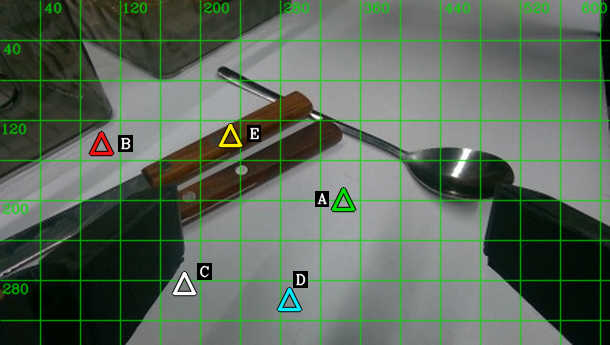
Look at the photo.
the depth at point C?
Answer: 0.12m
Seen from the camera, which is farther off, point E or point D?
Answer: Point E
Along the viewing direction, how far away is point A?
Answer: 0.16m
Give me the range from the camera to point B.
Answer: 0.16m
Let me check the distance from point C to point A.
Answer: 0.08m
